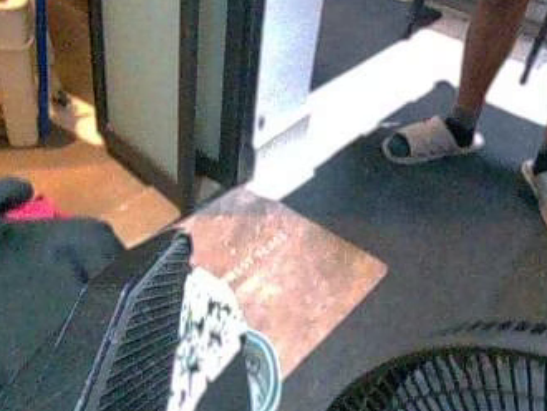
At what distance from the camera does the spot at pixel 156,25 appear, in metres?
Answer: ~1.039 metres
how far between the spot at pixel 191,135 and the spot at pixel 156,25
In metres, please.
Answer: ~0.179 metres
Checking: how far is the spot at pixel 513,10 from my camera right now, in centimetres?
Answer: ~117.2 centimetres
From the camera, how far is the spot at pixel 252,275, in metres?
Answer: ~1.070 metres
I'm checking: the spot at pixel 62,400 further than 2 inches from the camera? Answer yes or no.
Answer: Yes
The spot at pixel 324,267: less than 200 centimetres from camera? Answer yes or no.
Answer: Yes
